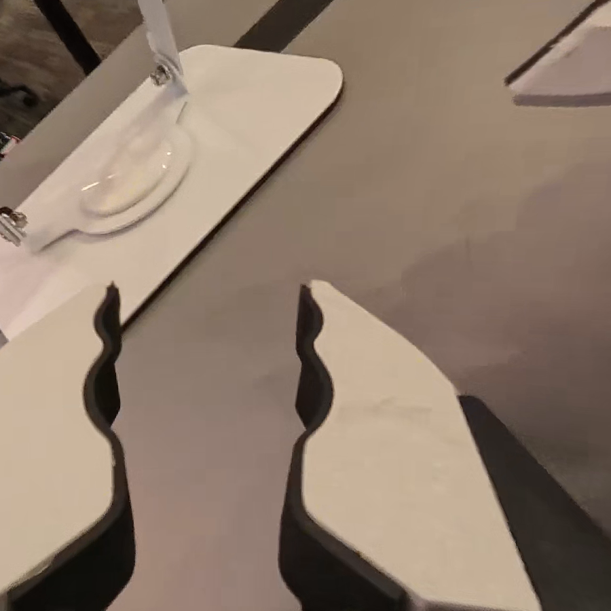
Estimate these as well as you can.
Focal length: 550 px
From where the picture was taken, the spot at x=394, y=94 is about 27.9 cm away.
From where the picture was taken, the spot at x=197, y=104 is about 33.5 cm away.
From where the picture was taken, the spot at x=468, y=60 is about 27.5 cm away.
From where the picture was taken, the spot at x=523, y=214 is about 21.4 cm away.
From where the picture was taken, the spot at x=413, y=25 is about 30.7 cm away.
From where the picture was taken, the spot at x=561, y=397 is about 17.3 cm away.
